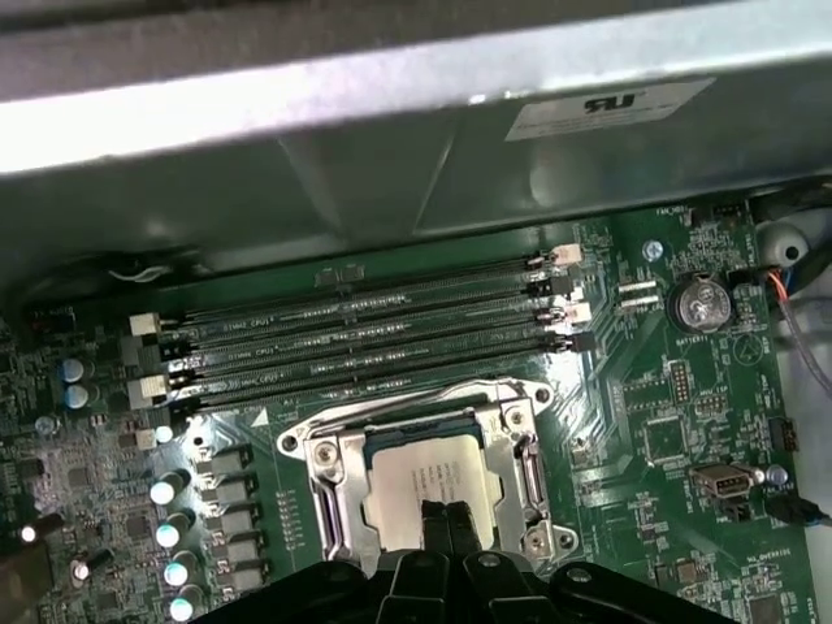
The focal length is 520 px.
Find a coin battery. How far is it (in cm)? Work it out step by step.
Position in the image: (702, 303)
Opposite edges: (666, 304), (732, 304)
Apparent size = 732 - 666 = 66 px
True size ≈ 2.4 cm
Distance from the camera = focal length * true size / apparent size = 520 * 2.4 / 66 = 18.9 cm
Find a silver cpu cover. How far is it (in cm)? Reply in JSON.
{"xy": [333, 479], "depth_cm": 18.4}
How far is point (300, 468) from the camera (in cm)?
18.6
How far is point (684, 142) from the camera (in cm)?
11.5
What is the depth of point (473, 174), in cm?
11.6
